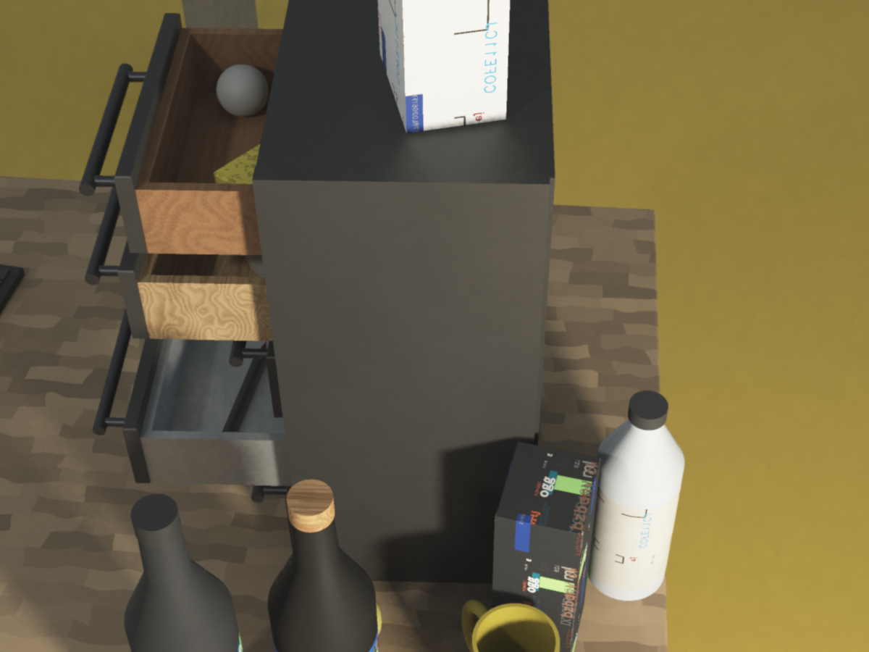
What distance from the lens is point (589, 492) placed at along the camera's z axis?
104.4cm

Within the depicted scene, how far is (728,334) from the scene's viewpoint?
2.479m

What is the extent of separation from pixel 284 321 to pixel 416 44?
22.6 cm

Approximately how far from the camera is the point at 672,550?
2.154 metres

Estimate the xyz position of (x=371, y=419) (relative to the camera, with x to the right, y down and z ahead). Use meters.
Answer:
(-0.048, 0.071, 1.076)

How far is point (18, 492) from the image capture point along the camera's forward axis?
4.260 ft

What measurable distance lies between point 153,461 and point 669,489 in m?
0.418

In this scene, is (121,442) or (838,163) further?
(838,163)

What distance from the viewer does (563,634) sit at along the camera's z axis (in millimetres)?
1111

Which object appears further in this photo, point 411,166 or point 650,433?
point 650,433

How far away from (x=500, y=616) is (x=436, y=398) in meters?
0.176

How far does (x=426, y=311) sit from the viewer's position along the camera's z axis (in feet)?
3.256

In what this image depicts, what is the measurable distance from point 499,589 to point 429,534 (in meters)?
0.105

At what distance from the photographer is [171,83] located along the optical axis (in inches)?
40.90

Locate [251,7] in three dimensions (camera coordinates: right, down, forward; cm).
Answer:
(-37.7, -65.6, 291.7)

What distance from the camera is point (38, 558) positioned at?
124.7 centimetres
